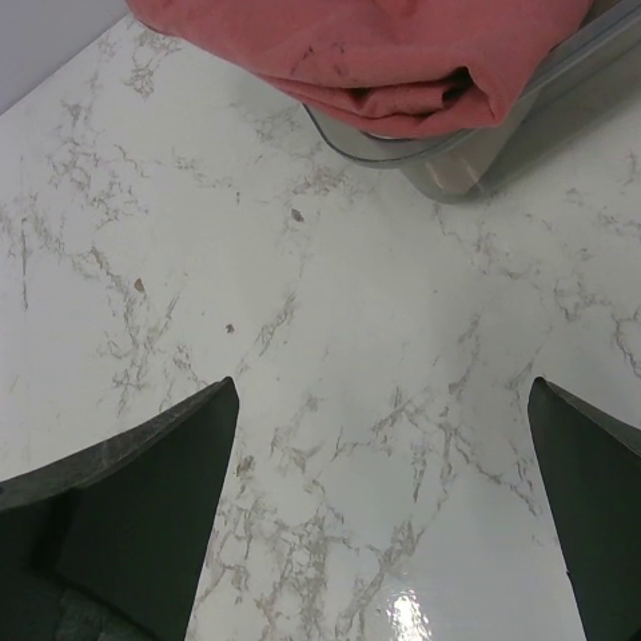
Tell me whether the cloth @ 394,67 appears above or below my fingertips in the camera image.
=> above
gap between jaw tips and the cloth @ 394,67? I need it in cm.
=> 11.1 cm
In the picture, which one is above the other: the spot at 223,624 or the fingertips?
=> the fingertips
